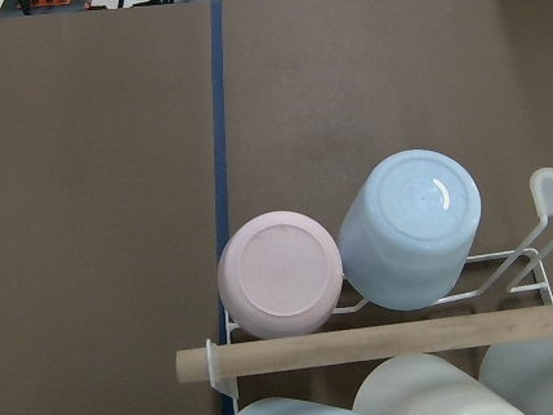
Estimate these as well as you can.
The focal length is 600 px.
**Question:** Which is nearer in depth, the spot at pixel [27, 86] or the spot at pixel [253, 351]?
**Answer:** the spot at pixel [253, 351]

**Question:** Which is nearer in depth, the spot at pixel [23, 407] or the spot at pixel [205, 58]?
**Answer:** the spot at pixel [23, 407]

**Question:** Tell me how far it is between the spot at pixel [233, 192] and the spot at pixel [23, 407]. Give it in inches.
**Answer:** approx. 8.5 inches

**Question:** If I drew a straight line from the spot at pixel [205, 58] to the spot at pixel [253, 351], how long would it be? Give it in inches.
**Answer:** approx. 12.5 inches

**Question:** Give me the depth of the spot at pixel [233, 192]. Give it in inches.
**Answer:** approx. 18.5 inches

